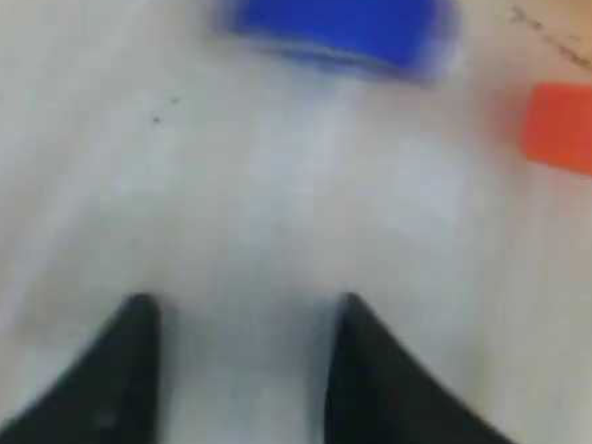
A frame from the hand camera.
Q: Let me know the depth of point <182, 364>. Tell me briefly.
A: Close to 9.1 cm.
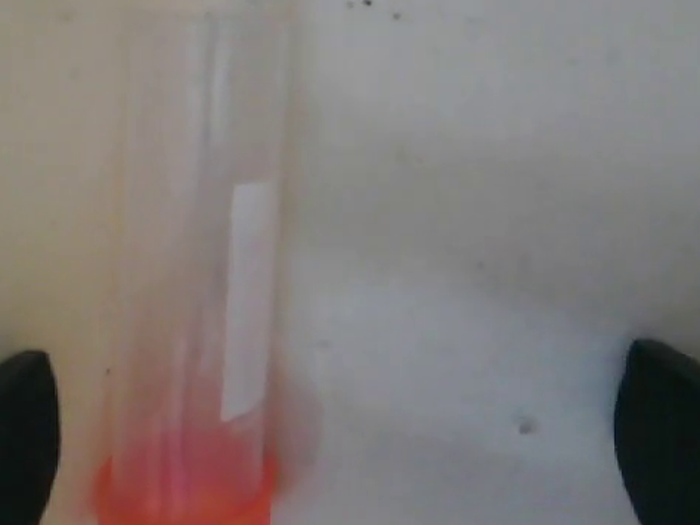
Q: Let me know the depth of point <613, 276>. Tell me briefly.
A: Close to 10.8 cm.
